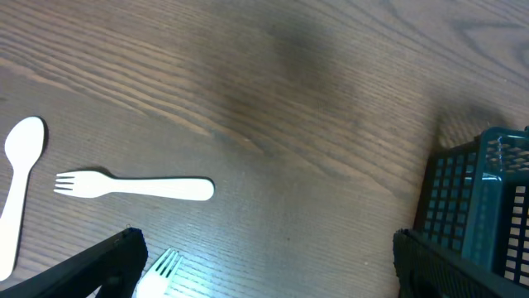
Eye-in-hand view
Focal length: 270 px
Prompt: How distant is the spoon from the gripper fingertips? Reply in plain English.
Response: The gap from the gripper tips to the spoon is around 30.8 cm.

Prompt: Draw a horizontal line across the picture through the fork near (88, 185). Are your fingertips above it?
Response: No.

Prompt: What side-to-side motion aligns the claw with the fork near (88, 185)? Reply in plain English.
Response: The left-right offset of the fork near (88, 185) with respect to the end effector is 18.2 cm to the left.

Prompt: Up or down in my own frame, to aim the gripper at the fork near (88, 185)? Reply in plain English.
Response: To aim directly at the fork near (88, 185), the end effector must shift, in its own frame, down.

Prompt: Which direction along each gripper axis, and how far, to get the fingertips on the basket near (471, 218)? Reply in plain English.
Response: Using the gripper's own axes, the move from the fingertips to the basket near (471, 218) is 18.6 cm to the right, 8.9 cm down and 11.7 cm forward.

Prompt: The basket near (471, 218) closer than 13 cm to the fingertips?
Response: No.

